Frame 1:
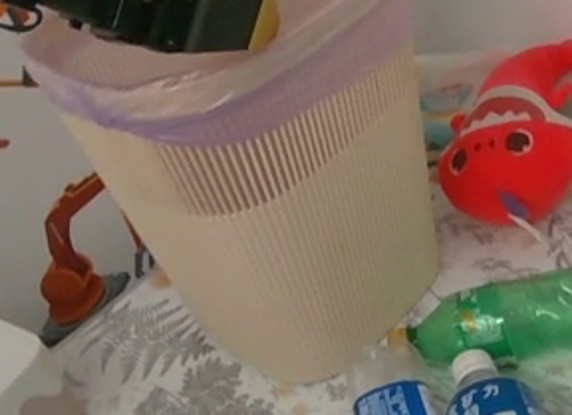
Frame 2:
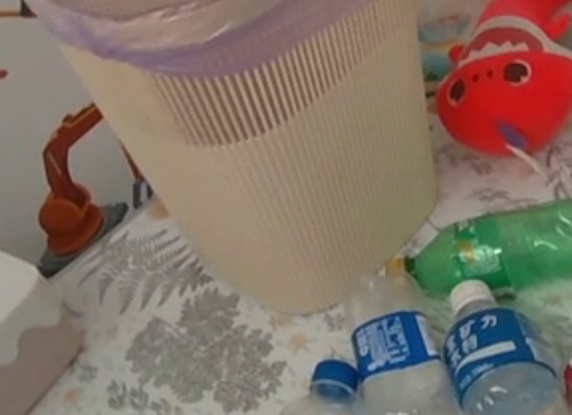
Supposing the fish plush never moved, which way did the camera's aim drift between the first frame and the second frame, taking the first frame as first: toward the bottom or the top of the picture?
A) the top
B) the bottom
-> B
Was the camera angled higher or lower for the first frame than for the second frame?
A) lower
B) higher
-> B
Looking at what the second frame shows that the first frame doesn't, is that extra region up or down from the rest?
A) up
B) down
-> B
